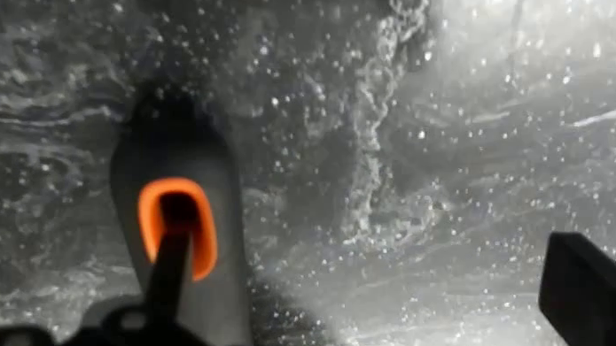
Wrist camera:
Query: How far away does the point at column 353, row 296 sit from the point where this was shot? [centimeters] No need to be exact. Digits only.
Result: 25
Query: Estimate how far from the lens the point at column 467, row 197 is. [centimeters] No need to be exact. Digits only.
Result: 23
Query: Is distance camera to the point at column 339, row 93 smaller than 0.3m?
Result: Yep
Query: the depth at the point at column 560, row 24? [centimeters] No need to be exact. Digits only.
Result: 19
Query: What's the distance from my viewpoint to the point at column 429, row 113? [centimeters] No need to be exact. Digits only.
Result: 20
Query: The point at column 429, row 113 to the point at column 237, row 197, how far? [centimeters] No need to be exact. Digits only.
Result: 6
